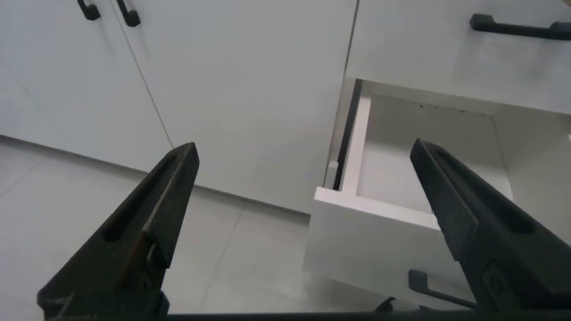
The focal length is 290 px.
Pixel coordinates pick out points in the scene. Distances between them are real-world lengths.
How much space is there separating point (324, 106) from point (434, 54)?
163mm

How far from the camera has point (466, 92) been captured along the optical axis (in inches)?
14.67

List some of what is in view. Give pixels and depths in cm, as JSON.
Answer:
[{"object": "open drawer", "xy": [401, 169], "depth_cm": 53.2}]

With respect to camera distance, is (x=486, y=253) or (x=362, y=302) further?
(x=362, y=302)

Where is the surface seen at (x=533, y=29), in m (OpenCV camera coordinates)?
(0.256, -0.138, 0.295)

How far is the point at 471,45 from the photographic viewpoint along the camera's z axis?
12.97 inches

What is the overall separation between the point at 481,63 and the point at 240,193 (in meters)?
0.540

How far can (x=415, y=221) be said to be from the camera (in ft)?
0.929

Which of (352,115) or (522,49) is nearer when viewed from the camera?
(522,49)

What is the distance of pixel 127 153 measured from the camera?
0.730 meters

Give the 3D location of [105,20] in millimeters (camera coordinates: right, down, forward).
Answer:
(-282, -226, 450)

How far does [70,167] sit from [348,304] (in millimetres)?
914

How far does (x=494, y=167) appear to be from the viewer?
0.536m

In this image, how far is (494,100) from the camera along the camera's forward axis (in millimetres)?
370

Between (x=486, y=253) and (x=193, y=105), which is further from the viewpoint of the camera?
(x=193, y=105)

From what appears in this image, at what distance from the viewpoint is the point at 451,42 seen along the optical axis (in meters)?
0.333

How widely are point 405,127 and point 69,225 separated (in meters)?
0.898

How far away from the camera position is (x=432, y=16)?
32.0 cm
